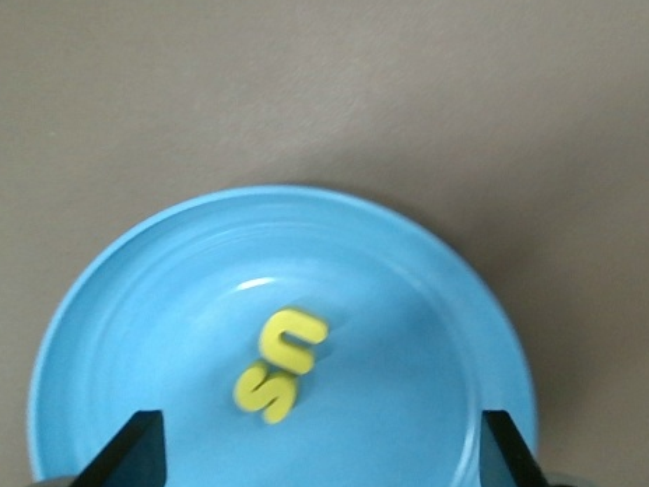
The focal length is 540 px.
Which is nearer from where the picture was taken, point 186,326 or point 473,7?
point 473,7

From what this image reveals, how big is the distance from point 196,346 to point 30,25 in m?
0.15

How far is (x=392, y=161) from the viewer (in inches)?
8.52

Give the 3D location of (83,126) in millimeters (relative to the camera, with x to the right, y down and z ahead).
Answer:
(-98, -48, 225)

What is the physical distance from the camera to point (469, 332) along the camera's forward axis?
20.9cm

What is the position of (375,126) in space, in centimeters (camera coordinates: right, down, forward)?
(2.1, -4.7, 21.5)

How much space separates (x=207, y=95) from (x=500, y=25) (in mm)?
120

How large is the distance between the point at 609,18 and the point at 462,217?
0.318 ft

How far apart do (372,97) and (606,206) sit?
0.343ft

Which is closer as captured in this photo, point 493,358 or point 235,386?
point 493,358

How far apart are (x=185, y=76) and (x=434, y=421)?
173 millimetres

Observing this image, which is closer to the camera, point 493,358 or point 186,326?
point 493,358

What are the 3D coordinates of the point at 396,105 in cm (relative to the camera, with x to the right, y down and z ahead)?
(2.9, -5.5, 21.3)

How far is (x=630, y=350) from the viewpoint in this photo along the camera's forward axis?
221 millimetres

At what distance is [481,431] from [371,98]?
0.428 feet

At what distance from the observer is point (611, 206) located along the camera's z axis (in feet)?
0.70

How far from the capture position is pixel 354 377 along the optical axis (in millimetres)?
227

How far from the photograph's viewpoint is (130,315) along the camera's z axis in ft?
0.74

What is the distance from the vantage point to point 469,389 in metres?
0.22

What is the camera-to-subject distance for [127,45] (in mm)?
218

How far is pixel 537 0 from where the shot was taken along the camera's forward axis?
0.663 feet
